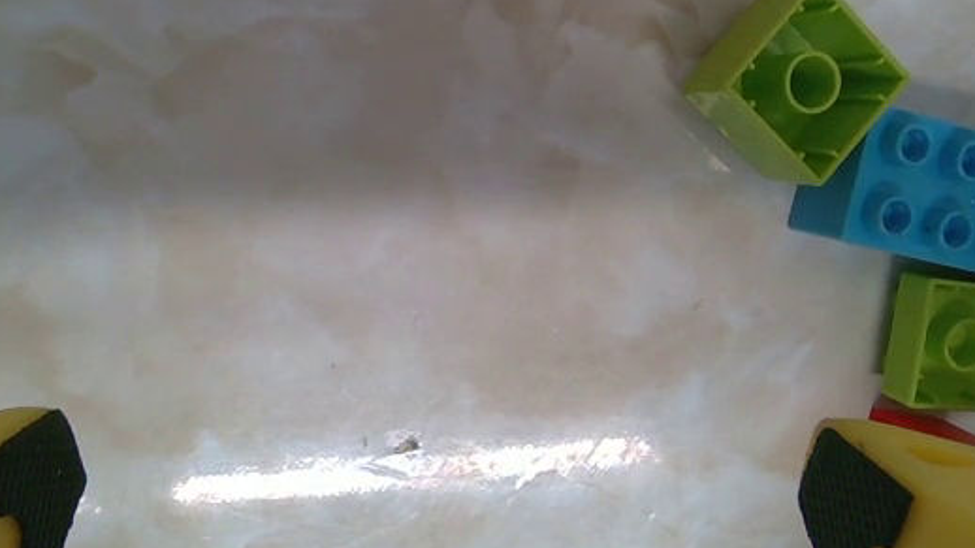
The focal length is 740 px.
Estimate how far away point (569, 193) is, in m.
0.17
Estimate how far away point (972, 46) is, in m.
0.19
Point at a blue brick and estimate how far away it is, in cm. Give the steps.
Position in the image: (953, 196)
Endpoints: (915, 258), (949, 123)
Apparent size = √((949 − 915)² + (258 − 123)²) = 139 px
Real size ≈ 3.1 cm
Distance from the camera = focal length × real size / apparent size = 740 × 3.1 / 139 = 16.5 cm
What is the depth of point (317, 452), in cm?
16.6
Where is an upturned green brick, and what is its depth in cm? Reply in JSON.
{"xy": [797, 80], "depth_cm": 16.3}
